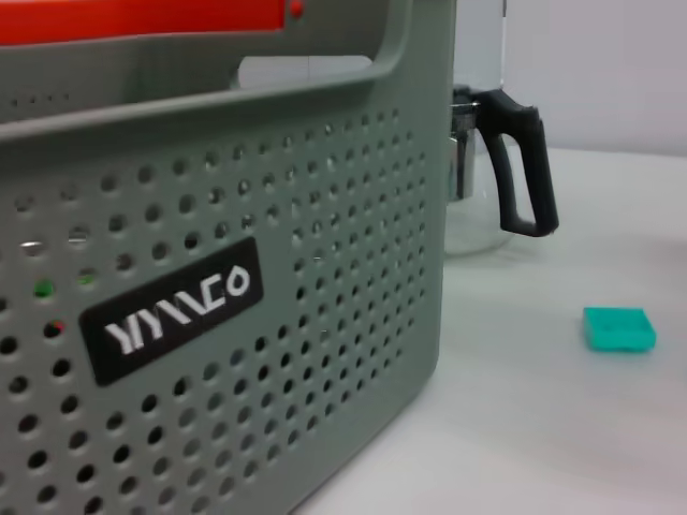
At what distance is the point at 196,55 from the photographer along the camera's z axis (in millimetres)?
407

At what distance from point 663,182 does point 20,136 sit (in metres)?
0.666

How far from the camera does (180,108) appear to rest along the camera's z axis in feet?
0.526

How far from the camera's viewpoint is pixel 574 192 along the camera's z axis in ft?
2.137

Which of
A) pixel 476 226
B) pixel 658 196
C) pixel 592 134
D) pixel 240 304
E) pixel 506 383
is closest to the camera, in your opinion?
pixel 240 304

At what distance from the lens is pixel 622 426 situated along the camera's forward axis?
292 mm

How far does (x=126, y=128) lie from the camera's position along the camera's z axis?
0.502 ft

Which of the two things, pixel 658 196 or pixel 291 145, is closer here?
pixel 291 145

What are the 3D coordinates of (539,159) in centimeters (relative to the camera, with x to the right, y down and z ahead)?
(13.9, -7.1, 45.2)

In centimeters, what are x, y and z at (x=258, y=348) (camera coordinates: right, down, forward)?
(-2.6, 2.8, 21.2)

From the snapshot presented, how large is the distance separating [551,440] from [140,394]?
7.35 inches

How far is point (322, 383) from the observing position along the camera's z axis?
0.237 meters

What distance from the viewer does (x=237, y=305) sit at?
196 millimetres

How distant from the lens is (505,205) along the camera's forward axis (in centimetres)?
48.0

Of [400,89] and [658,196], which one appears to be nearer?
[400,89]

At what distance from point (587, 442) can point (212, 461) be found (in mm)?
168

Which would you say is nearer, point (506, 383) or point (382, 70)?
point (382, 70)

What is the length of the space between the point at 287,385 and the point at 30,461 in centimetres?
8.6

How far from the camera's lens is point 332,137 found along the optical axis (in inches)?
8.59

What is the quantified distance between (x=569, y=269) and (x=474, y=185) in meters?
0.109

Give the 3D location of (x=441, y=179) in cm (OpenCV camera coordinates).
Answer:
(4.6, -3.6, 28.6)

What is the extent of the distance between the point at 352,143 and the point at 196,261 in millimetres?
76

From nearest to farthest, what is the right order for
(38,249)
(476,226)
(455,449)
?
(38,249) → (455,449) → (476,226)
